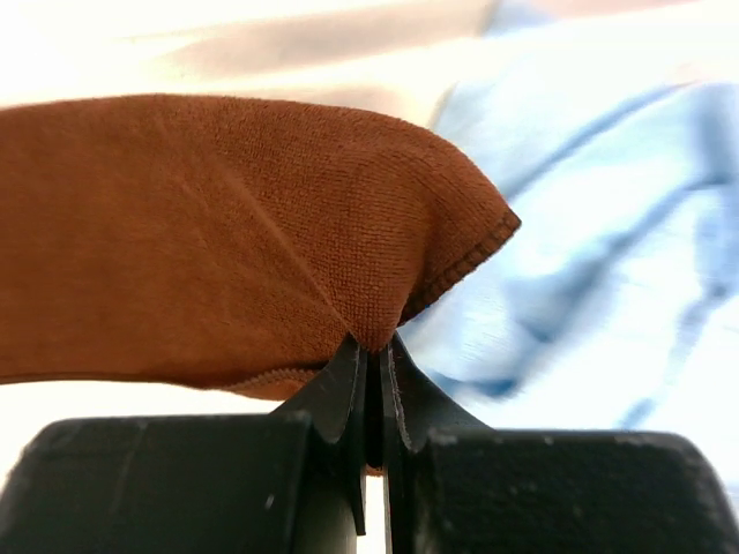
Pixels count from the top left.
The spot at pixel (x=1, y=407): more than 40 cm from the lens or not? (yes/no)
no
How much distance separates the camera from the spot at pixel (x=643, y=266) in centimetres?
22.7
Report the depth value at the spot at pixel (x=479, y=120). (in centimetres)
22.3
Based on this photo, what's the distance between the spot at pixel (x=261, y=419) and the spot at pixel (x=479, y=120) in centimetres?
21.8
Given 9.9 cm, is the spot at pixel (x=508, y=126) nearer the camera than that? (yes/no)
no
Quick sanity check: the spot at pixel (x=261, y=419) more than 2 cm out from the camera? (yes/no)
yes
